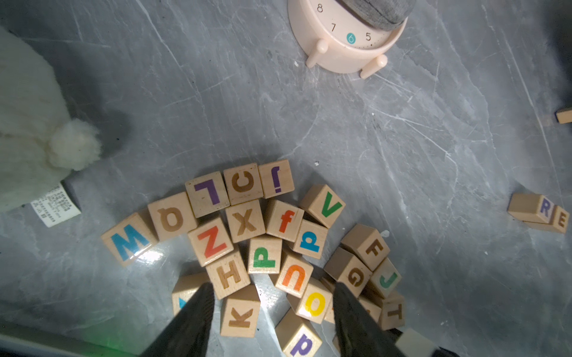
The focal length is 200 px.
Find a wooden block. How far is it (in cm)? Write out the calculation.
Position in the image: (205, 187)
Endpoints: (201, 176), (213, 211)
Apparent span = √((213 − 201)² + (211 − 176)²) = 37 px
Actual span ≈ 2.9 cm
Distance = focal length × actual span / apparent span = 200 × 2.9 / 37 = 15.7 cm
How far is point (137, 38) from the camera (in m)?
0.179
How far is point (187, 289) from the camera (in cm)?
16.0
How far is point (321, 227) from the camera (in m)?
0.189
